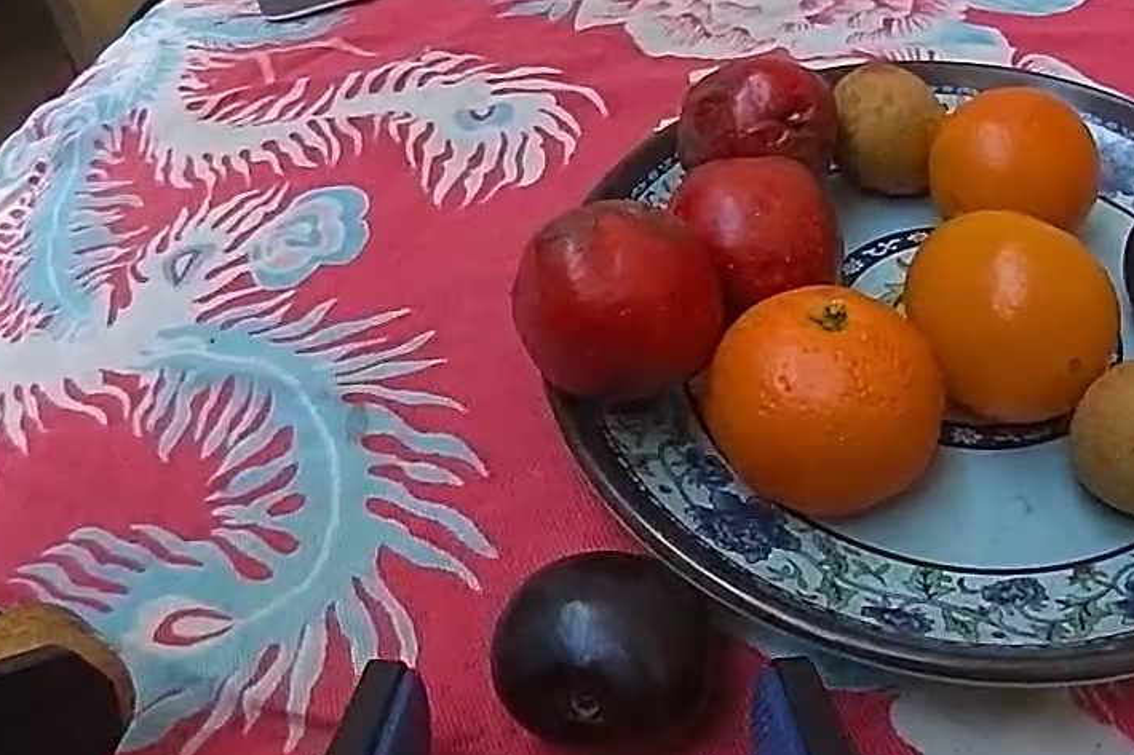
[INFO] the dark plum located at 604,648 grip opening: 29 millimeters
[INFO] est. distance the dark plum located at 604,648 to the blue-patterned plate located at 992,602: 54 millimeters
